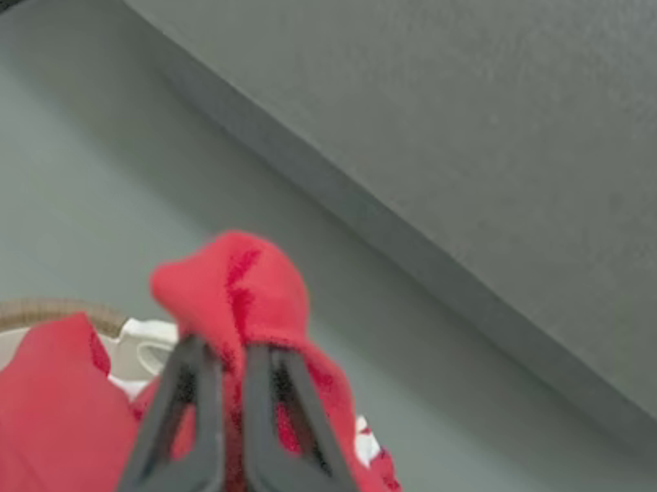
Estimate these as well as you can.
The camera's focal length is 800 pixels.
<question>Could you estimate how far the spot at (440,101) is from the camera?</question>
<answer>40.5cm</answer>
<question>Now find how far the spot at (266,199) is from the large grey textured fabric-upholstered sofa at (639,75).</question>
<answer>31.1cm</answer>
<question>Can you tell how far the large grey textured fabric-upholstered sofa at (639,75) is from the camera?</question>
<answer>35.1cm</answer>
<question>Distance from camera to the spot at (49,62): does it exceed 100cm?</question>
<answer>no</answer>
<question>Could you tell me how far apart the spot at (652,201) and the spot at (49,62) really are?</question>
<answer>46.8cm</answer>
